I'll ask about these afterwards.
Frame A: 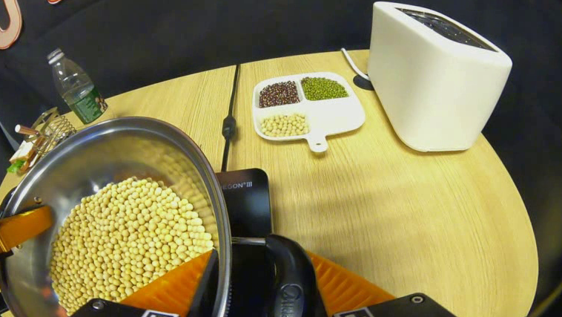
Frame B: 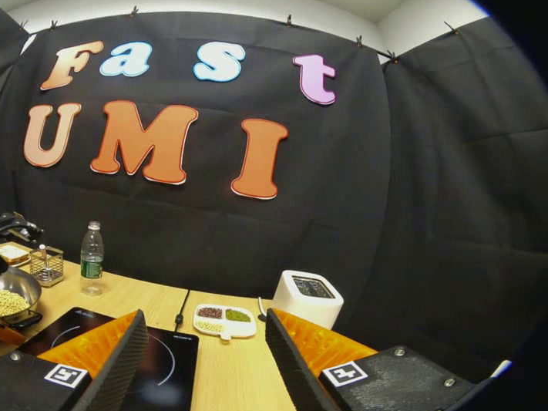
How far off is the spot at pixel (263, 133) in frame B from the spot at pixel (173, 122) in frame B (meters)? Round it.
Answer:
around 0.29 metres
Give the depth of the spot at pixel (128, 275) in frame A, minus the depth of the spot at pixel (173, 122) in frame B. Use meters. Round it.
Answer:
-0.54 metres
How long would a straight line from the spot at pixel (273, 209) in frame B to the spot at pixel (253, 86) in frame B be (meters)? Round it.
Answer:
around 0.47 metres
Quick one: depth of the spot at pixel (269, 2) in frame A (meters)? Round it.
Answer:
around 0.39 metres
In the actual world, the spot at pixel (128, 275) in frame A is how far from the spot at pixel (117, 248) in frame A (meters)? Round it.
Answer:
around 0.04 metres
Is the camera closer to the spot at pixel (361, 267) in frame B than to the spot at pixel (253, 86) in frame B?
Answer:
no
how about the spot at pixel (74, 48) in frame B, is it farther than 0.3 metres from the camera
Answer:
yes
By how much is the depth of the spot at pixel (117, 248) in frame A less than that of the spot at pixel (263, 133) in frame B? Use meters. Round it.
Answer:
0.60 metres
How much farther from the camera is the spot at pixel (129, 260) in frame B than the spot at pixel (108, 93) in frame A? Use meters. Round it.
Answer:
0.15 metres
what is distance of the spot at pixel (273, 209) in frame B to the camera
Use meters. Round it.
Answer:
around 0.78 metres
